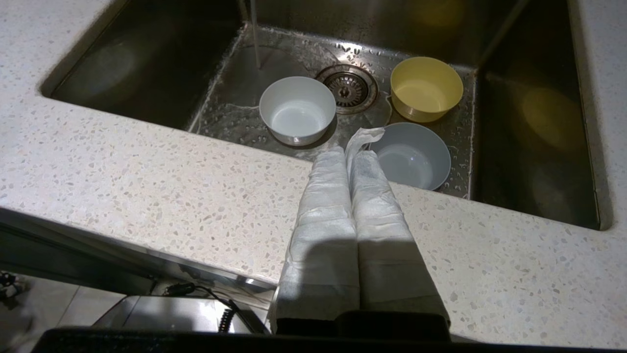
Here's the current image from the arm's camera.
Query: what's the real distance the counter at x=147, y=172 to the surface at x=469, y=306
I need it in meters. Tell me briefly. If something is missing from the image, reply 'None'.
Result: ~0.252 meters
Query: Find a grey bowl. Give the pixel, then the depth in meters. If something is missing from the image, reply 'None'.
Result: x=411, y=157, 0.465 meters
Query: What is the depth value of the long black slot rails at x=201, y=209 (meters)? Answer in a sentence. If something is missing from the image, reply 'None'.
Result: None
Query: What's the z-distance of the surface at x=136, y=157 from the camera (meters)? Tell me briefly.
Result: 0.252 meters.
Query: Check whether the distance from the camera to the surface at x=9, y=121 exceeds 0.1 meters. True or false?
Result: True
Query: Which of the surface at x=174, y=246 and the white bowl at x=297, y=109 is at the greater distance from the camera? Answer in a sentence. If something is missing from the image, reply 'None'.
Result: The white bowl at x=297, y=109, it's more distant.
